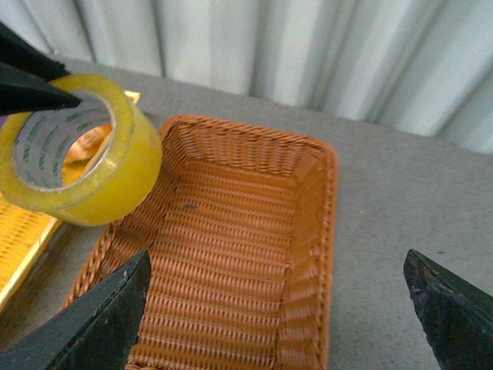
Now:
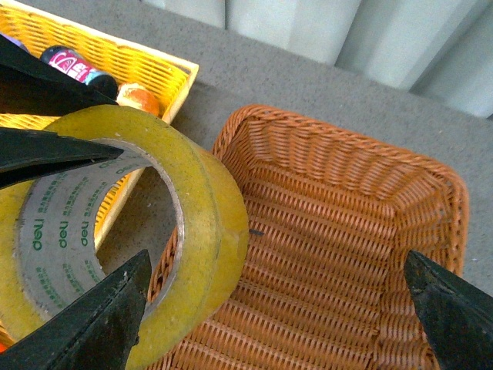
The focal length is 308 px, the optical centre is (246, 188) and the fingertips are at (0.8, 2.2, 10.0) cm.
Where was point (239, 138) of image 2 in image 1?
[172, 138]
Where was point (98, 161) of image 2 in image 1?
[66, 106]
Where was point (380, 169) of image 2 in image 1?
[278, 150]
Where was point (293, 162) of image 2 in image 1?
[217, 156]
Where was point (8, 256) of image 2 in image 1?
[8, 160]
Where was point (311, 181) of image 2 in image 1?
[232, 168]
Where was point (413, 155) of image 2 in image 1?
[297, 135]
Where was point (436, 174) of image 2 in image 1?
[314, 146]
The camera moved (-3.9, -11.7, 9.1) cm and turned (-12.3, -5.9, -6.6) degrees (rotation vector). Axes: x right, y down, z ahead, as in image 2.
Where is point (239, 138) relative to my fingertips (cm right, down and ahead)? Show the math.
Match in image 1: (172, 138)
Lens distortion: small
Without the rotation = (172, 138) rotated by (12.3, 5.9, 6.6) degrees = (212, 61)
Shift in y = 61 − 138 = -77 px
Pixels from centre = 61 − 188 = -127 px
Depth = (focal length × move down − pixels from centre × move ahead) / shift = (308 × (-11.7) − (-127) × 9.1) / (-77) = (-3603.6 − (-1155.7)) / (-77) = -2447.9 / (-77) = 31.8 cm
Right of the camera = (x − centre x) × depth / focal length = (239 − 246) × 31.8 / 308 = -0.7 cm
Down from the camera = (y − centre y) × depth / focal length = (138 − 188) × 31.8 / 308 = -5.2 cm
Offset = (right, down, depth) − fingertips = (-0.7, -5.2, 31.8) − (0.8, 2.2, 10.0) = (-1.5, -7.4, 21.8) cm
Between the fingers? no
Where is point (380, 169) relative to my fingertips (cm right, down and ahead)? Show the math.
Match in image 1: (278, 150)
Lens distortion: small
Without the rotation = (278, 150) rotated by (12.3, 5.9, 6.6) degrees = (322, 85)
Shift in y = 85 − 169 = -84 px
Pixels from centre = 85 − 188 = -103 px
Depth = (focal length × move down − pixels from centre × move ahead) / shift = (308 × (-11.7) − (-103) × 9.1) / (-84) = (-3603.6 − (-937.3)) / (-84) = -2666.3 / (-84) = 31.7 cm
Right of the camera = (x − centre x) × depth / focal length = (380 − 246) × 31.7 / 308 = 13.8 cm
Down from the camera = (y − centre y) × depth / focal length = (169 − 188) × 31.7 / 308 = -2.0 cm
Offset = (right, down, depth) − fingertips = (13.8, -2.0, 31.7) − (0.8, 2.2, 10.0) = (13.0, -4.2, 21.7) cm
Between the fingers? no
